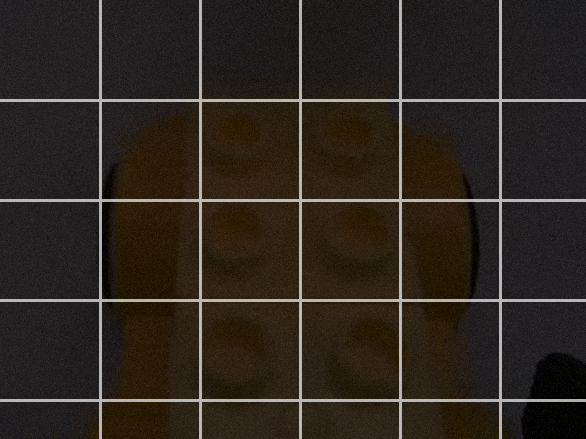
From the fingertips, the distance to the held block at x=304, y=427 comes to 2 cm.
